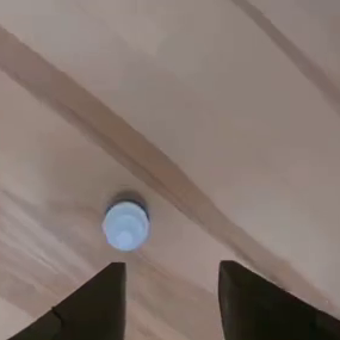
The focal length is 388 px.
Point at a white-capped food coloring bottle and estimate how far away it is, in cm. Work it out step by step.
Position in the image: (127, 225)
Endpoints: (109, 209), (142, 243)
Span in the image = √((142 - 109)² + (243 - 209)²) = 47 px
Physical span ≈ 1.9 cm
Distance = focal length × physical span / span in the image = 388 × 1.9 / 47 = 15.7 cm
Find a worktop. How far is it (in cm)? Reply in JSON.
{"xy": [328, 152], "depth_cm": 17.8}
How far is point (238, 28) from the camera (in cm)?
16.6
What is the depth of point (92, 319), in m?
0.072
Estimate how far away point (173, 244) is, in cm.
18.5
